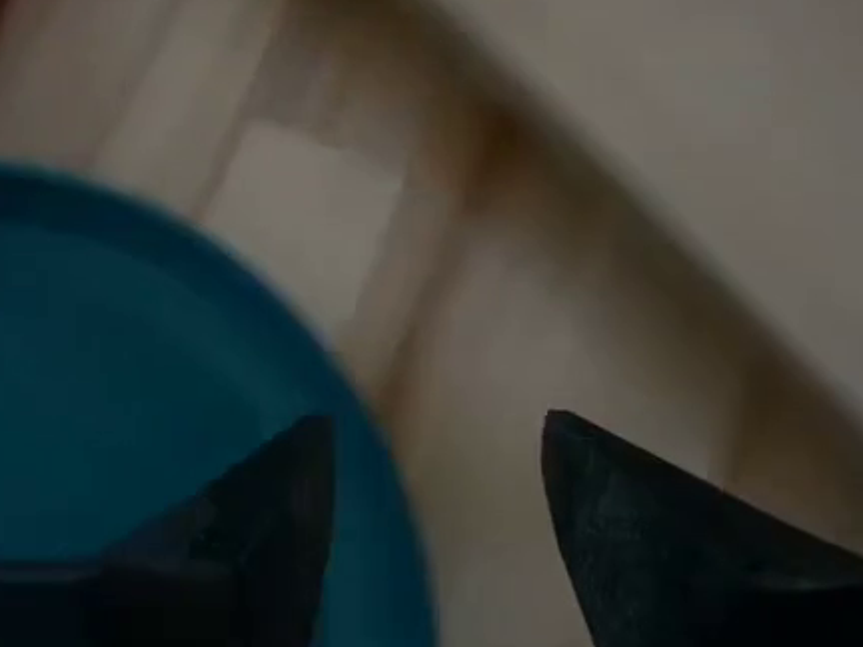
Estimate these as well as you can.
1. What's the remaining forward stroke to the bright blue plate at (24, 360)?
0.04 m
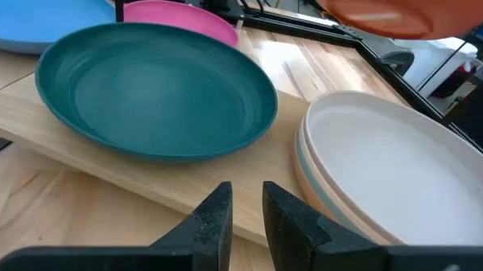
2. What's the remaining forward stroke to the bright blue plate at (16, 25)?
0.27 m
